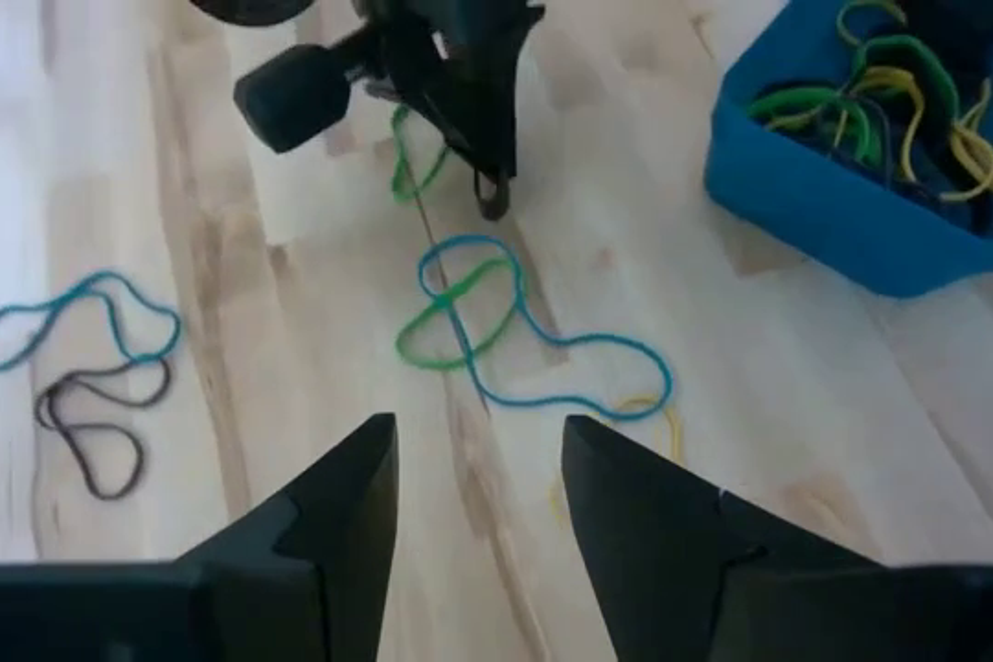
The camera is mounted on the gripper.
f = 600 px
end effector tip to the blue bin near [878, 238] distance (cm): 21.9
